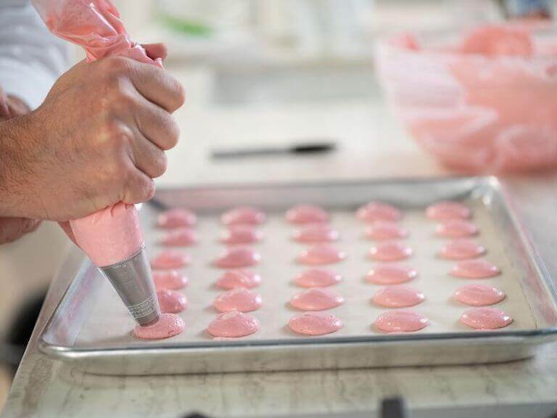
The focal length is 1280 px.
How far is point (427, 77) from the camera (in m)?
1.222
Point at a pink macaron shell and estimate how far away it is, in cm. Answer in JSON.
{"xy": [233, 325], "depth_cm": 87.4}
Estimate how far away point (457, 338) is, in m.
0.797
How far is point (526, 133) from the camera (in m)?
1.197
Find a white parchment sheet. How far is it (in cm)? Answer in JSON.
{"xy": [286, 268], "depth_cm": 100.9}
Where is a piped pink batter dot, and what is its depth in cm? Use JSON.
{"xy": [315, 324], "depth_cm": 87.4}
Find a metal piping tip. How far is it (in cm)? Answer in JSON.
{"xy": [135, 287], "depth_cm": 84.6}
